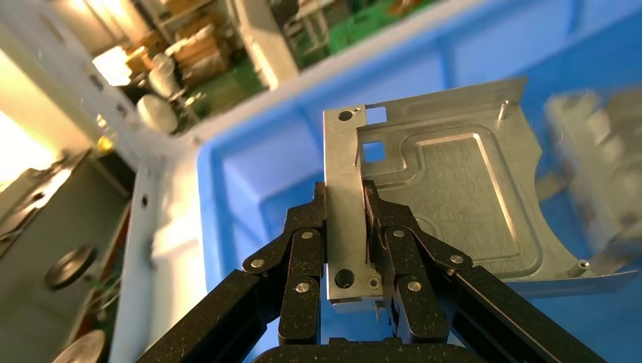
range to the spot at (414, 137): 19.8 centimetres.
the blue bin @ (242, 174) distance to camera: 27.0 centimetres.
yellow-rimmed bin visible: No.
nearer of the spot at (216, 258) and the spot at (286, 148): The spot at (216, 258).
